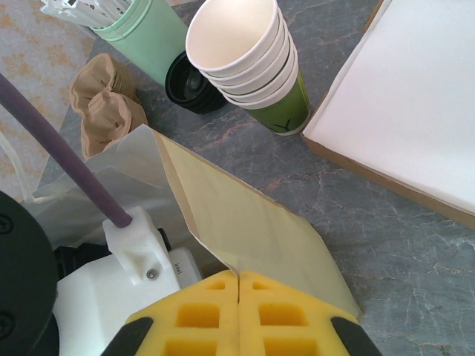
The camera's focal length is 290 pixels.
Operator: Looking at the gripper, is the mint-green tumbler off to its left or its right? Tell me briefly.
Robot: Left.
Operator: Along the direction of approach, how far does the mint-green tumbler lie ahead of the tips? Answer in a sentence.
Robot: It's 15.0 inches.
